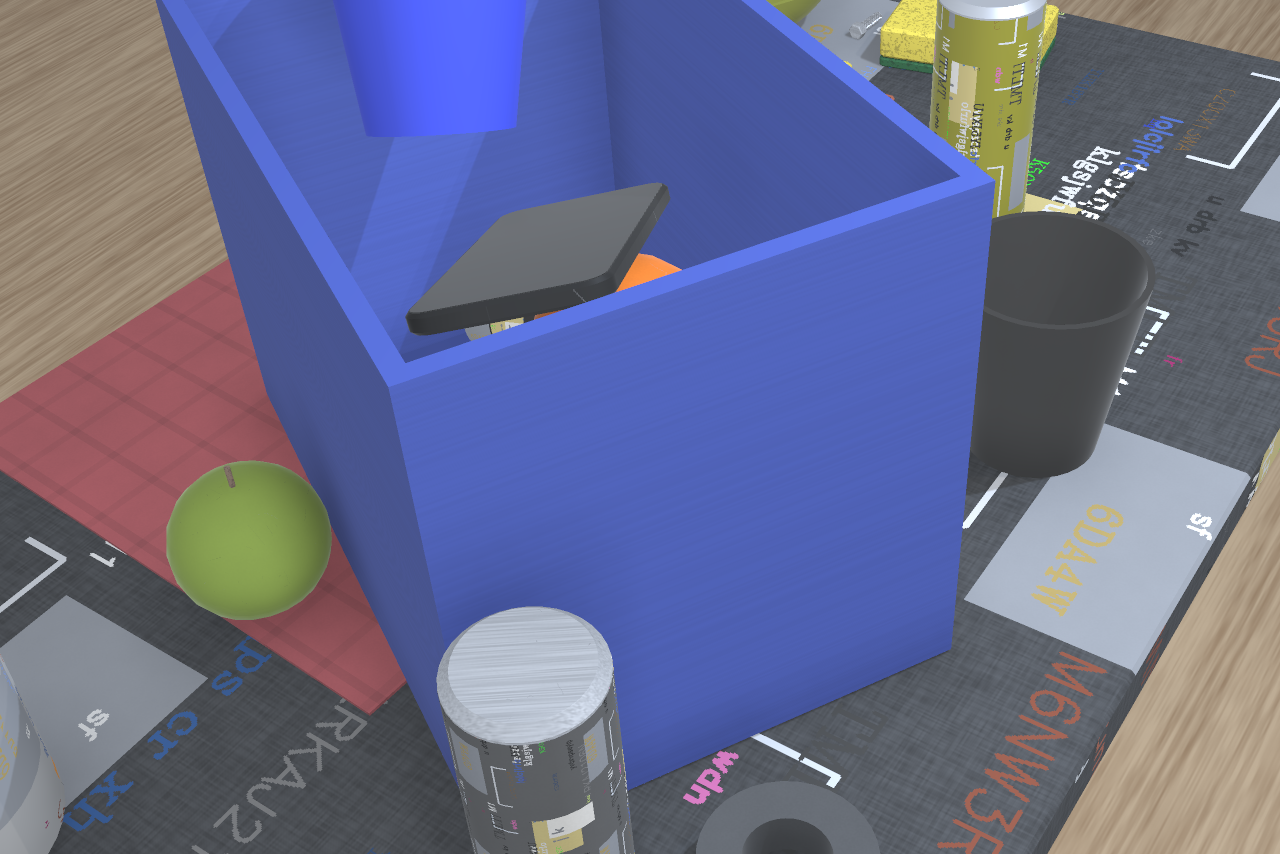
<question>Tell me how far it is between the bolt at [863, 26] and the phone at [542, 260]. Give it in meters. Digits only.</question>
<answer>0.529</answer>
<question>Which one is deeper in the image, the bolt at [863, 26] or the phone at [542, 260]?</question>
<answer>bolt</answer>
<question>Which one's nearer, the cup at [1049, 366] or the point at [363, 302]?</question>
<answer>point at [363, 302]</answer>
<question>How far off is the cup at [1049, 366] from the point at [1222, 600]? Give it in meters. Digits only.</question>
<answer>0.958</answer>
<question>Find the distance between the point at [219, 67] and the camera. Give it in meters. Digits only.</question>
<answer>0.588</answer>
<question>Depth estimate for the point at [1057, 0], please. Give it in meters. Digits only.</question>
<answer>2.451</answer>
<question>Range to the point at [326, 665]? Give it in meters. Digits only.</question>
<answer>0.656</answer>
